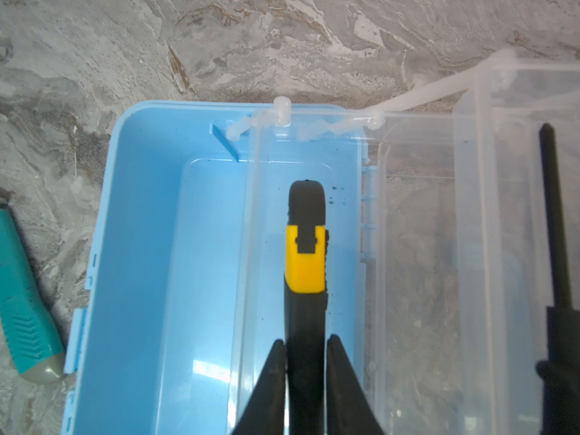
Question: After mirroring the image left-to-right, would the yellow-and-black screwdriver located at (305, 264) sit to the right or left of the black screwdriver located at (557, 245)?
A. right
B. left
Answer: A. right

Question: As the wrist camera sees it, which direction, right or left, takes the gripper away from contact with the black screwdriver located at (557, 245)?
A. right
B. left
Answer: B. left

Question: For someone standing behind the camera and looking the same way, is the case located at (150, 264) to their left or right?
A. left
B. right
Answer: A. left

